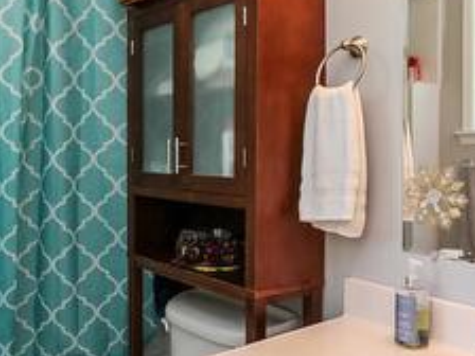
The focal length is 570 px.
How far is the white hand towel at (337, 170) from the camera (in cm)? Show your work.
Edges: (334, 86), (334, 234)
True span: about 33.8 cm
Span in the image = 234 - 86 = 148 px
Distance from the camera = focal length * true span / span in the image = 570 * 33.8 / 148 = 130.2 cm
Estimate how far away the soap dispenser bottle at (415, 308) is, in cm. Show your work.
Edges: (412, 257), (412, 348)
True span: about 19.1 cm
Span in the image = 348 - 257 = 91 px
Distance from the camera = focal length * true span / span in the image = 570 * 19.1 / 91 = 119.6 cm
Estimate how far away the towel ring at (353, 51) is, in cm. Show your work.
Edges: (316, 67), (366, 67)
True span: about 11.9 cm
Span in the image = 366 - 316 = 50 px
Distance from the camera = focal length * true span / span in the image = 570 * 11.9 / 50 = 135.7 cm
